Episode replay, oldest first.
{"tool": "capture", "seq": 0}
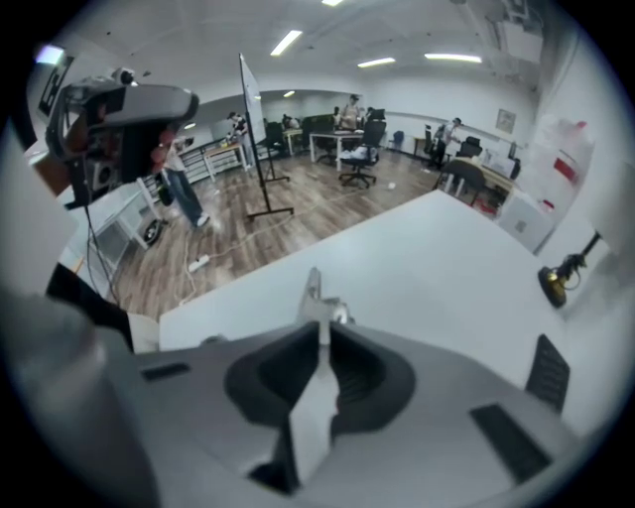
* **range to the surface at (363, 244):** 29 centimeters.
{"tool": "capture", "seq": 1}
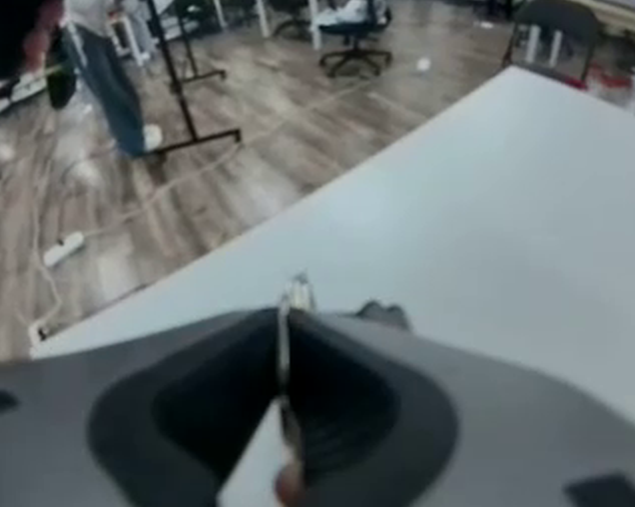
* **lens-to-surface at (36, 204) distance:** 146 centimeters.
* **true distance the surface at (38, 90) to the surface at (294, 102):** 434 centimeters.
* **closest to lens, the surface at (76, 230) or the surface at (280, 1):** The surface at (76, 230).
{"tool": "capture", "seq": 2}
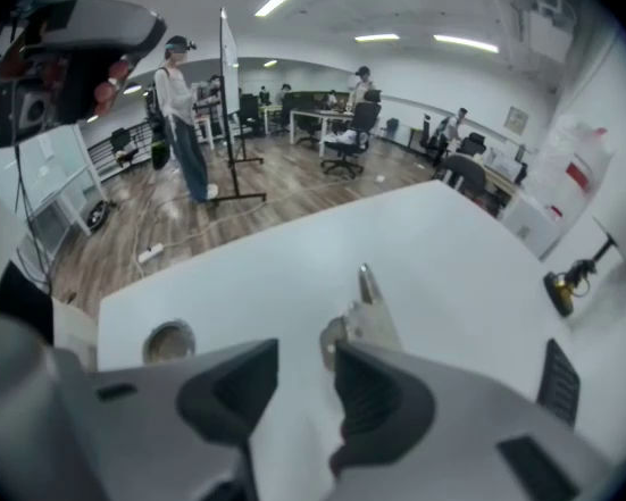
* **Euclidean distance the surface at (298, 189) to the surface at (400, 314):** 201 centimeters.
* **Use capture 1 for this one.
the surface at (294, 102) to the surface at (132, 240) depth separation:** 69 centimeters.
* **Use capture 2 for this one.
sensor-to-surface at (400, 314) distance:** 17 centimeters.
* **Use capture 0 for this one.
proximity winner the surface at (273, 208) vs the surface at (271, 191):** The surface at (273, 208).
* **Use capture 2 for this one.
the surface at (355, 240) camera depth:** 25 centimeters.
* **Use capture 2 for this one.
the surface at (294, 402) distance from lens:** 11 centimeters.
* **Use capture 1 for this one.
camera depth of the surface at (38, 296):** 109 centimeters.
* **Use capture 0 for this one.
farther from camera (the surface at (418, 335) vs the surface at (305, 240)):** The surface at (305, 240).
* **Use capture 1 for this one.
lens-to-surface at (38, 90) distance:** 290 centimeters.
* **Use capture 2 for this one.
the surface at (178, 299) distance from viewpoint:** 17 centimeters.
